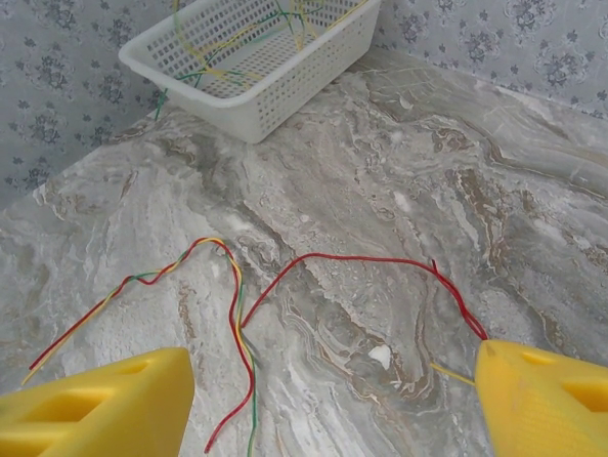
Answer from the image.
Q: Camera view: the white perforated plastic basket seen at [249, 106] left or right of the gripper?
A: left
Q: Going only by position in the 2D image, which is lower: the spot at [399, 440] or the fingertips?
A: the spot at [399, 440]
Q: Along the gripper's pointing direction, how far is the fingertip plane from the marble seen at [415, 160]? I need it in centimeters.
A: 41.1
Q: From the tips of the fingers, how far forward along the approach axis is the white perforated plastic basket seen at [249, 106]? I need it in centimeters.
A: 41.1
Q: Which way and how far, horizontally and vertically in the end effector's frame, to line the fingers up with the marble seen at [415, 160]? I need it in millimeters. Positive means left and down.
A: (-109, 84)
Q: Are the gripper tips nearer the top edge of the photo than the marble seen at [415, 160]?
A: no
